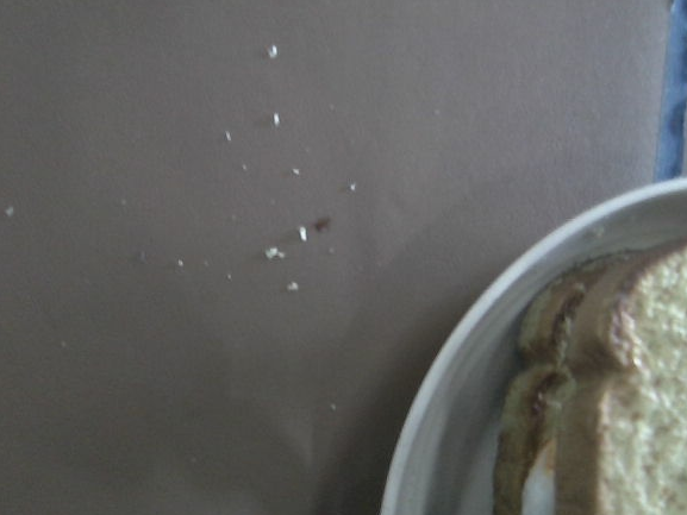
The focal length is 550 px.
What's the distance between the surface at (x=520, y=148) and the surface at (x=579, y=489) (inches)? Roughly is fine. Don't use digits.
four inches
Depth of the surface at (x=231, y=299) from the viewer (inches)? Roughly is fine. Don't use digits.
six inches
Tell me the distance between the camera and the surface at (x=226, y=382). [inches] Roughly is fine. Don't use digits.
six inches
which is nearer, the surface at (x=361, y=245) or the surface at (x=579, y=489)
the surface at (x=579, y=489)
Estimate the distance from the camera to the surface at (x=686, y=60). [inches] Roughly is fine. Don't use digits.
seven inches
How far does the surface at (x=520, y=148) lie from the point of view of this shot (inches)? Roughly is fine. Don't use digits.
seven inches
